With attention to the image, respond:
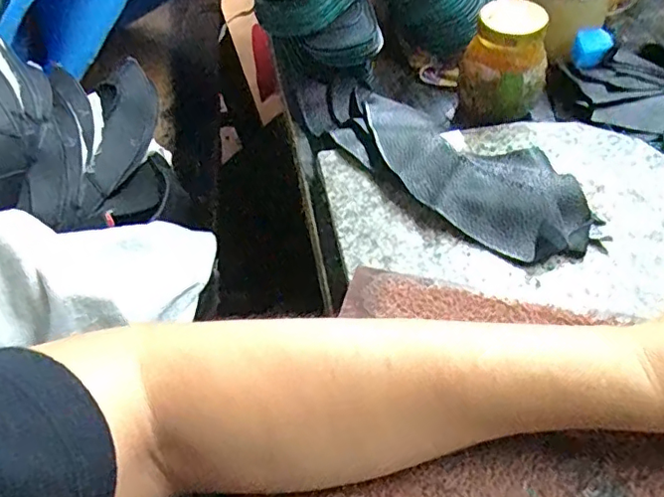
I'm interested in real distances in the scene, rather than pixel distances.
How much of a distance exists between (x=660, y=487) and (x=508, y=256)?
16.3 cm

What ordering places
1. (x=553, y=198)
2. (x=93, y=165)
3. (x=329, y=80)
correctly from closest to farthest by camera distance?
1. (x=553, y=198)
2. (x=329, y=80)
3. (x=93, y=165)

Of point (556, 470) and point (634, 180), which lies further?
point (634, 180)

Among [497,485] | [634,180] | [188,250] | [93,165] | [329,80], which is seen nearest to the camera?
[497,485]

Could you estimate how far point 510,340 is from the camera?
25.0cm

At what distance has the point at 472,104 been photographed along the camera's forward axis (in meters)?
0.491

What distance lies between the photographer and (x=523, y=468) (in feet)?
0.870

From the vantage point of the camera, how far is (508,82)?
471 mm

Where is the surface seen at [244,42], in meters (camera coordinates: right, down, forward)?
(-0.239, -0.561, 1.533)

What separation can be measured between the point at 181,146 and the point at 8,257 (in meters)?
0.660

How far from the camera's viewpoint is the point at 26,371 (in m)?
0.203

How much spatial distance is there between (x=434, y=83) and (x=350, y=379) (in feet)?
1.338

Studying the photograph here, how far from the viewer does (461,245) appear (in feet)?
1.277

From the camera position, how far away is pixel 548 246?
0.370 m

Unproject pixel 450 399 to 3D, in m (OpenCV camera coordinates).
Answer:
(0.049, 0.062, 0.232)

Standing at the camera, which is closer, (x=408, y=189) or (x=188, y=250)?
(x=408, y=189)

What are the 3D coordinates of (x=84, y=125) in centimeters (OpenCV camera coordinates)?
(-32.8, -16.3, 74.8)

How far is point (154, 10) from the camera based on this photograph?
1172 mm

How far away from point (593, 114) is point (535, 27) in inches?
3.73

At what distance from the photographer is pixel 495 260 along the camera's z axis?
37.9cm

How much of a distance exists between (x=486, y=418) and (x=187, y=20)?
122.8 centimetres

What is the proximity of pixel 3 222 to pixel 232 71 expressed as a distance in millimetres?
771

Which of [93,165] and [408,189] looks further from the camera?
[93,165]
